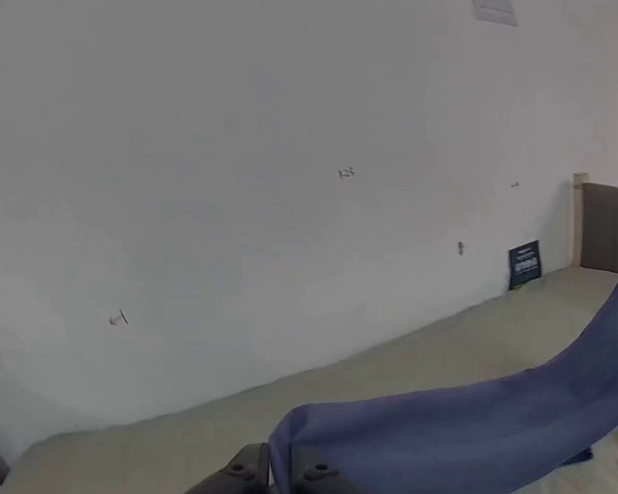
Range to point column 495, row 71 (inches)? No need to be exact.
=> 38 inches
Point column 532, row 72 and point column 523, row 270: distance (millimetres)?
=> 718 millimetres
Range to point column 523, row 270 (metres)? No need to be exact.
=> 1.13 metres
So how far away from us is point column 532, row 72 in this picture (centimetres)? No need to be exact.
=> 101 centimetres
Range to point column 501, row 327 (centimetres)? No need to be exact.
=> 87 centimetres
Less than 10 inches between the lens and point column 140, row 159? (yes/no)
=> No
